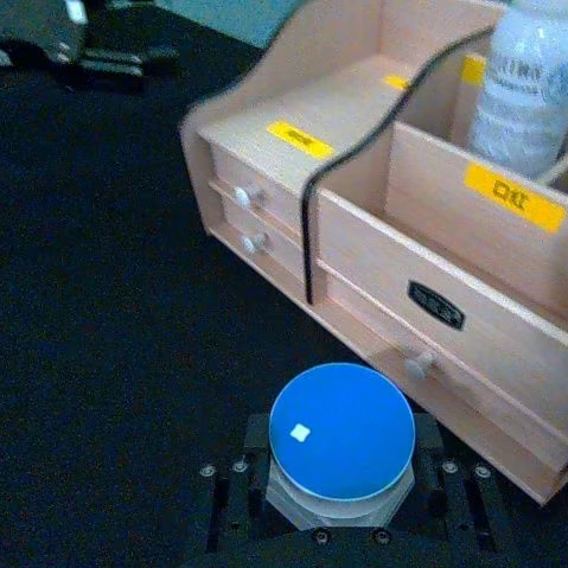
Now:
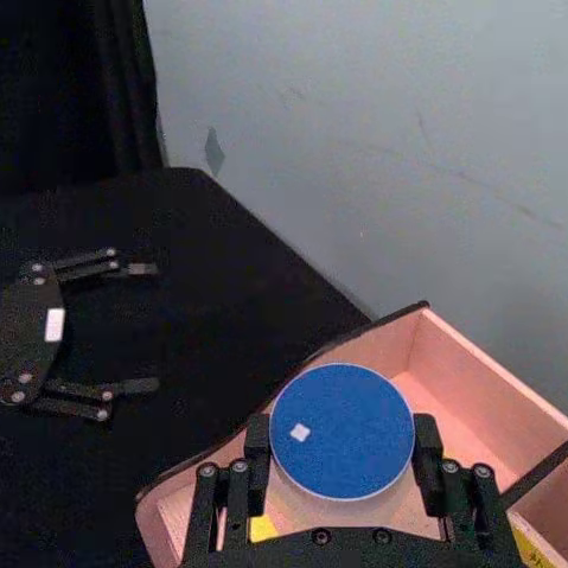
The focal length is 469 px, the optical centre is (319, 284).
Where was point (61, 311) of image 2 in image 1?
[78, 3]
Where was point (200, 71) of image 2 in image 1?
out of view
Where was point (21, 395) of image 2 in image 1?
[66, 57]
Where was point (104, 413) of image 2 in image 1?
[139, 71]
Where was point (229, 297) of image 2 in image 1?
[210, 83]
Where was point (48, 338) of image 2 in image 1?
[74, 19]
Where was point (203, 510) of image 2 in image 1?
on the gripper
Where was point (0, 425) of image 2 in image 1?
[35, 176]
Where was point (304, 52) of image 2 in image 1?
out of view
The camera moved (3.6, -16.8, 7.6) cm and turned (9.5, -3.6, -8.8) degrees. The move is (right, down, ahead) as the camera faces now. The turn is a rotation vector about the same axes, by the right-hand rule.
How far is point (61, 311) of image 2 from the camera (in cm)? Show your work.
Match in image 1: (78, 3)
Lens distortion: small
Corrected for the turn = (78, 3) rotated by (-9.5, 3.6, 8.8) degrees = (167, 78)
Shift in y = 78 - 311 = -233 px
Pixels from centre = 78 - 284 = -206 px
Depth = (focal length × move down - pixels from centre × move ahead) / shift = (469 × (-16.8) - (-206) × 7.6) / (-233) = (-7879.2 - (-1565.6)) / (-233) = -6313.6 / (-233) = 27.1 cm
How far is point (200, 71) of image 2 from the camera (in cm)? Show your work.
Match in image 1: out of view, so can't triangulate
Depth by eye ≈ 63.9 cm
